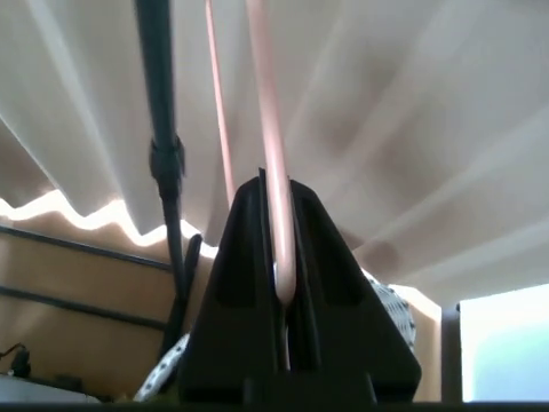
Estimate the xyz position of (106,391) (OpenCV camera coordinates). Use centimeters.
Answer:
(-42.1, 46.7, 90.2)

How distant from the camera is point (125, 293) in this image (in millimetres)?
989

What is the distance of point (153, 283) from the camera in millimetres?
1014

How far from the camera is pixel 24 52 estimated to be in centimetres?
45.0

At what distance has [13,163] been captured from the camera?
0.76 meters

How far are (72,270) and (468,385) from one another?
111.4 cm

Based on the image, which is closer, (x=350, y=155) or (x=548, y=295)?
(x=350, y=155)

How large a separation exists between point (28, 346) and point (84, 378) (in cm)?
16.6

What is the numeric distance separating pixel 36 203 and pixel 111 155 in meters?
0.48

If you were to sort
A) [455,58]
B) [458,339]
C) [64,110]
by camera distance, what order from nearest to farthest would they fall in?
[455,58], [64,110], [458,339]

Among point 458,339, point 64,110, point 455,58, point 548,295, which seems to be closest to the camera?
point 455,58

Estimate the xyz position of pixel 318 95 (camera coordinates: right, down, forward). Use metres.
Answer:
(0.055, -0.140, 0.479)

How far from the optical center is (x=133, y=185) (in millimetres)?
817

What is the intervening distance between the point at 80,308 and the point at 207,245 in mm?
377

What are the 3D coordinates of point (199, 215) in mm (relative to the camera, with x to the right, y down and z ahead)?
(-196, 26, 962)

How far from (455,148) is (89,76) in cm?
53.3

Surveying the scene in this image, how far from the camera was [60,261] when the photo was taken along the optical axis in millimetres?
982

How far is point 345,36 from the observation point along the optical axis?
39.8 centimetres

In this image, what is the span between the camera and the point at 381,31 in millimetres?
390

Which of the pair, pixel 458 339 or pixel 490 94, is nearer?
pixel 490 94

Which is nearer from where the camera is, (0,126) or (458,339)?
(0,126)

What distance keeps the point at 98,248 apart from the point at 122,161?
38.7 centimetres

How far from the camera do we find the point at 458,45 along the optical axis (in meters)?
0.40
